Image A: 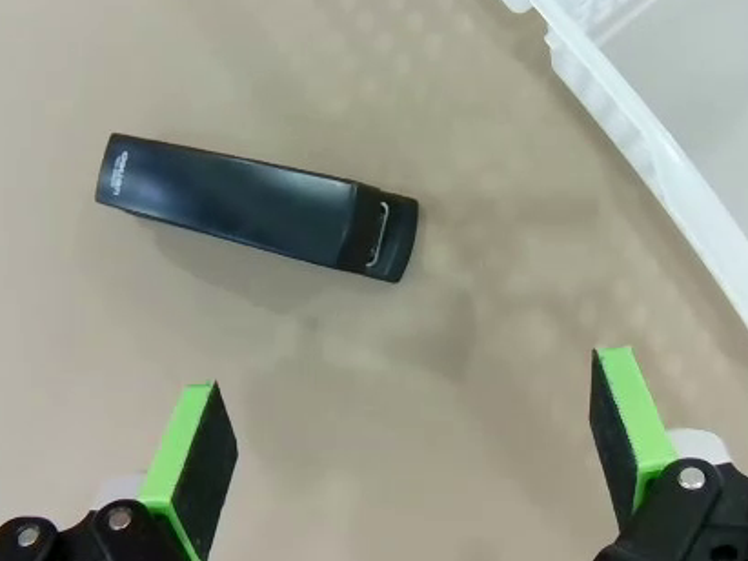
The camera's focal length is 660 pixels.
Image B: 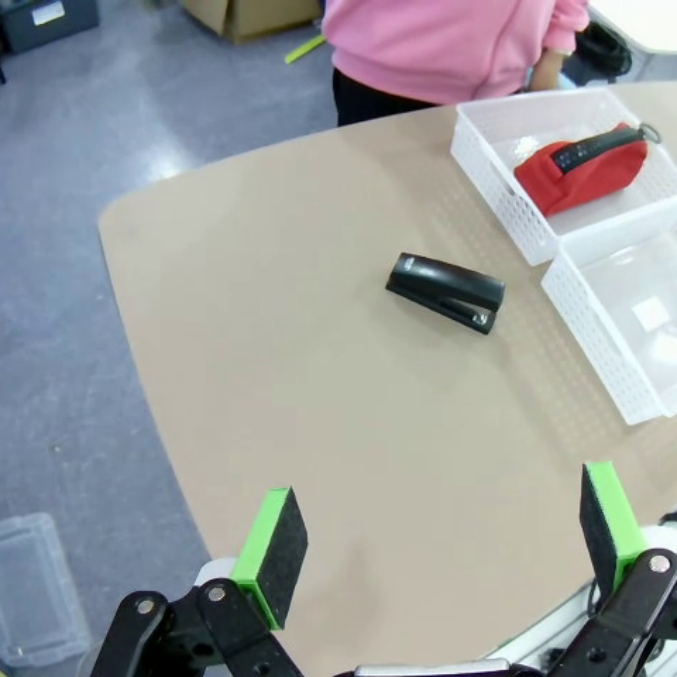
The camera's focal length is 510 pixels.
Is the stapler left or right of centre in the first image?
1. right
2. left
2. left
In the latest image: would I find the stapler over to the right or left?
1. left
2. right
2. right
